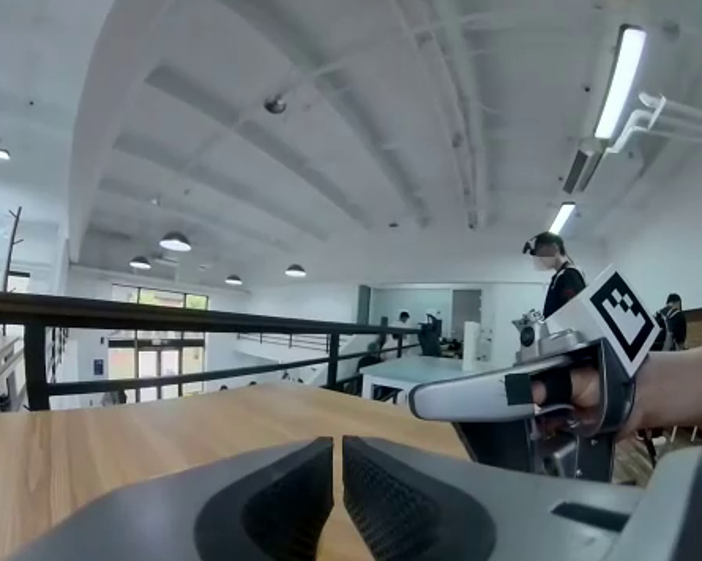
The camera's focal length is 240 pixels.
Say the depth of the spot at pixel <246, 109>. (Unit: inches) 115.1in
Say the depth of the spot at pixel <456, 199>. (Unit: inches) 190.8in
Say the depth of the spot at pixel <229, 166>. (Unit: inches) 160.5in
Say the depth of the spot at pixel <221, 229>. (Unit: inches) 236.3in
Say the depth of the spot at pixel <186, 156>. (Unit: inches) 142.4in
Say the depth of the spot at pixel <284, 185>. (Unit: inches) 188.8in
